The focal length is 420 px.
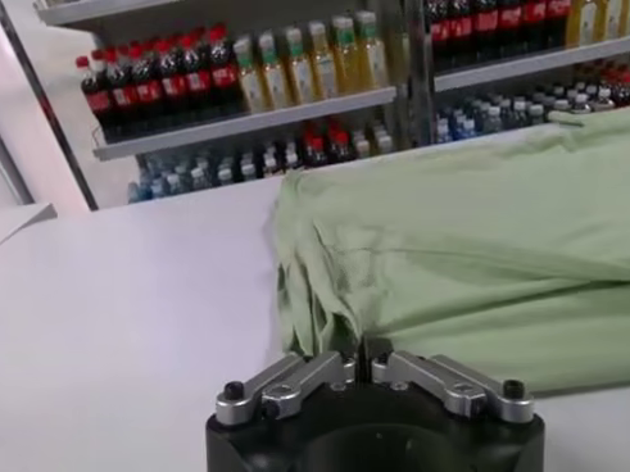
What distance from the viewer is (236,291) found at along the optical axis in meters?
0.316

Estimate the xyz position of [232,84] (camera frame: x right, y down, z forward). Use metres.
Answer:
(-0.227, -0.422, 1.189)

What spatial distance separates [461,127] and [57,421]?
50.96 inches

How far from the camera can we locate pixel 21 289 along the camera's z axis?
379 mm

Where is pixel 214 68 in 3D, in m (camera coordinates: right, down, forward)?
(-0.271, -0.454, 1.163)

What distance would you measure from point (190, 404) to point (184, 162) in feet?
4.053

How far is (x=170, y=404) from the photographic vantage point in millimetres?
233

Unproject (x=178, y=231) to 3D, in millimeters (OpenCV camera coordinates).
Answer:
(-132, -4, 419)

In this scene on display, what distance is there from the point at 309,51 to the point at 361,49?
0.145m

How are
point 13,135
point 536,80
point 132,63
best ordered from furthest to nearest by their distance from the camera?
point 13,135, point 536,80, point 132,63

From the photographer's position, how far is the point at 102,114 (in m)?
1.186

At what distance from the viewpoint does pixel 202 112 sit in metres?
1.220

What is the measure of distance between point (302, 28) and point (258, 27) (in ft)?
0.806

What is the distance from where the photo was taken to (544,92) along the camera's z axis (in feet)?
4.523

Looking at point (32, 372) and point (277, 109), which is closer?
point (32, 372)

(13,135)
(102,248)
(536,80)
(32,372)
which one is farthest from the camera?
(13,135)

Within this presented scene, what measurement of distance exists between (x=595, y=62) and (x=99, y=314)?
1702mm

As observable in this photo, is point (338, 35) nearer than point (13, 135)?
Yes

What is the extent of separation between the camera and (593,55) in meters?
1.191

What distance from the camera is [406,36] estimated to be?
1071 millimetres

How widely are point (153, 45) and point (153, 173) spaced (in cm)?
41.3

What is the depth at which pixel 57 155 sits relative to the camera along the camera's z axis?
185.1cm

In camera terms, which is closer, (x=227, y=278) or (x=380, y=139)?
(x=227, y=278)
